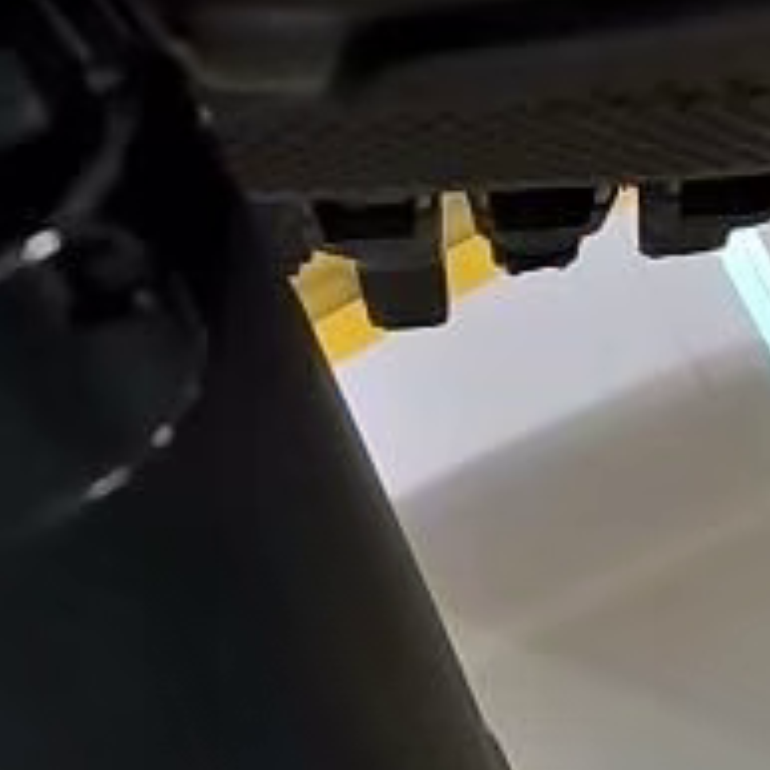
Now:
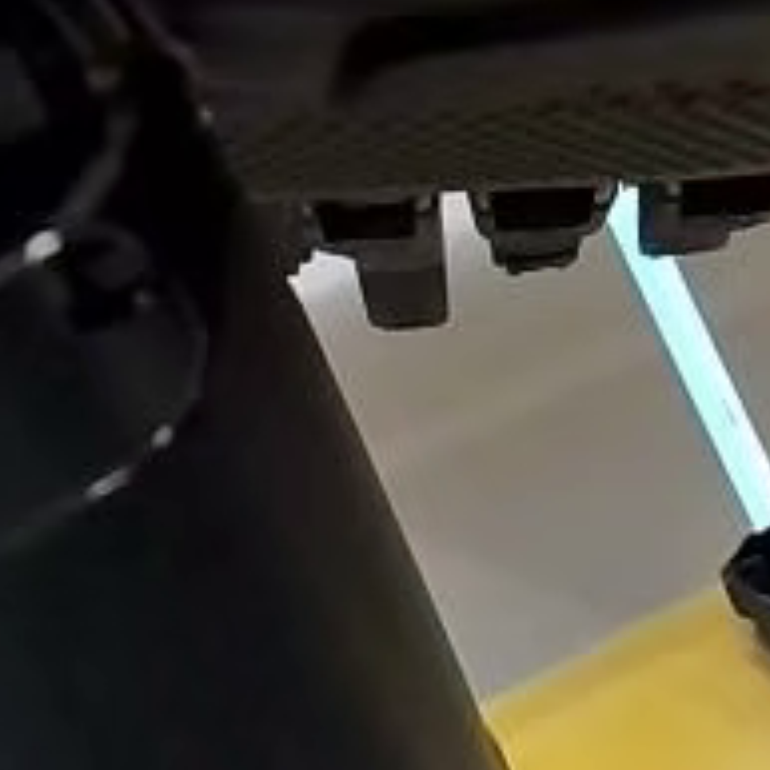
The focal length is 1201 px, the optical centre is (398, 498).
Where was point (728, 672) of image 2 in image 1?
out of view
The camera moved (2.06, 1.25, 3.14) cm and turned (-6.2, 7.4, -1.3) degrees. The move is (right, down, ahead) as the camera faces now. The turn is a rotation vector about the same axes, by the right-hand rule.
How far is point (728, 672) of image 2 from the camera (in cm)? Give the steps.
In image 1: out of view, so can't triangulate
Estimated depth ~ 51.9 cm
